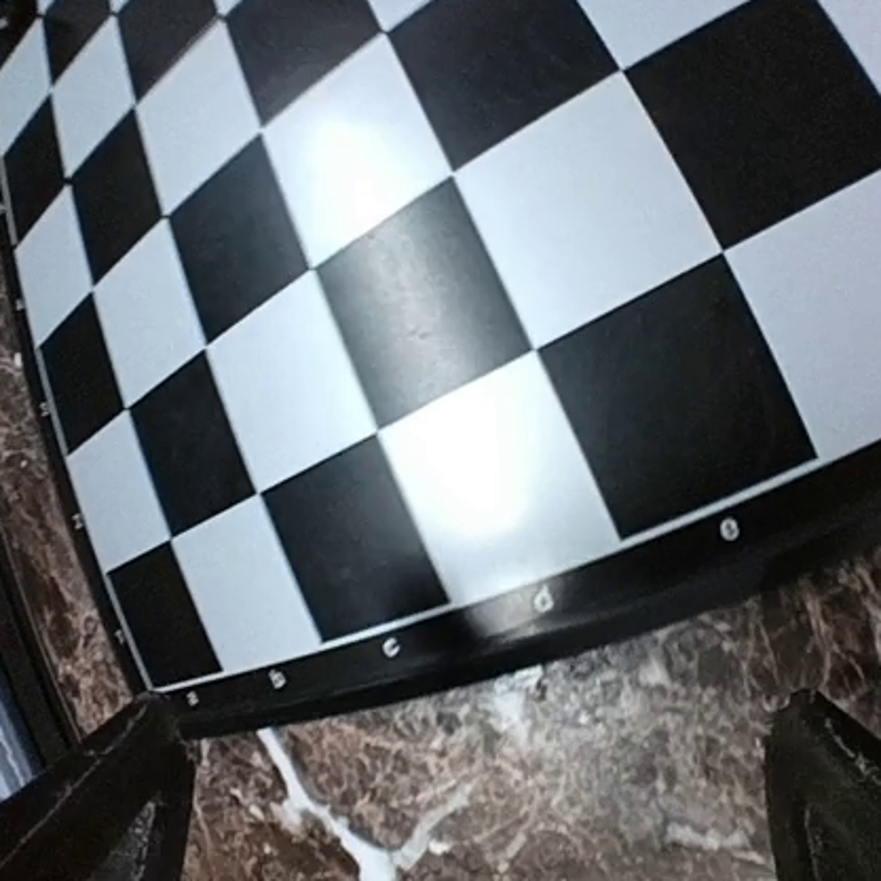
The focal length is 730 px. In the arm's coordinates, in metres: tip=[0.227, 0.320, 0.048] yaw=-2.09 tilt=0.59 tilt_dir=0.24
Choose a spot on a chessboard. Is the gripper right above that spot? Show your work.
Chessboard: pixel (520, 248)
Where the gripper would land: (533, 684)
Gap right in the picture ≈ -0.001 m
Gap up in the picture ≈ 0.071 m
Picture right, in the arm's axes = (cos(yaw), sin(yaw)) = (cos(-2.09), sin(-2.09)) = (-0.496, -0.868)
Picture up, in the arm's axes = (-sin(yaw), cos(yaw)) = (0.868, -0.496)
Move = gap right × picture right + gap up × picture up = -0.001 × (-0.496, -0.868) + 0.071 × (0.868, -0.496) = (0.062, -0.034) m
Goal = tip + move = (0.227, 0.320) + (0.062, -0.034) = (0.289, 0.286) m
Length of the move = √(0.062² + (-0.034)²) = 0.071 m
Lined up (within 0.02 m)? 0.071 ≥ 0.02, so no
